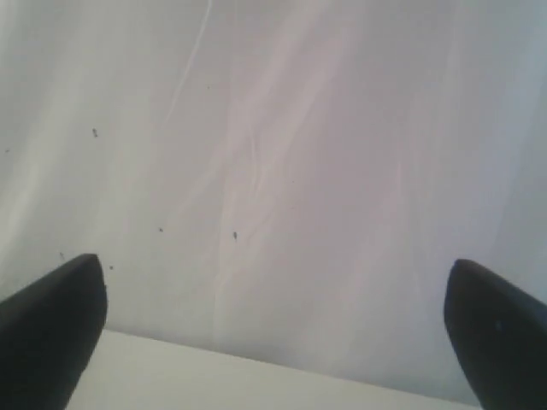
Query: Could you check which is nearer to the camera, pixel 368,47 or pixel 208,369?
Result: Pixel 368,47
Query: Give me the depth of pixel 437,252.
Result: ~501 millimeters
Query: what depth is pixel 536,26 at
Result: ~432 millimeters
